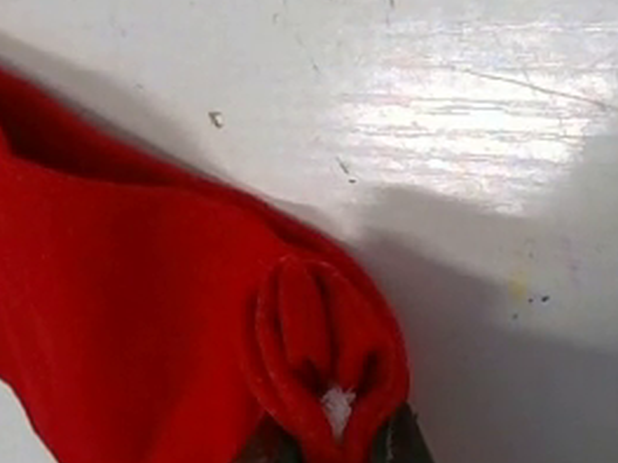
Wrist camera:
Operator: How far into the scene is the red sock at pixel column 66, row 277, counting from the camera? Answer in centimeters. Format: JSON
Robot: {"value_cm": 17.4}
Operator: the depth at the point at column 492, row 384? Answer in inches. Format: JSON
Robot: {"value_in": 5.6}
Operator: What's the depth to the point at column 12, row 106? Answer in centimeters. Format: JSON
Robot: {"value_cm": 17.7}
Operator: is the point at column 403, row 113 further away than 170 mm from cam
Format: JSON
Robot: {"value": false}
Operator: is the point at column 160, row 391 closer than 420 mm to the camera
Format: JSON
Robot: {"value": true}
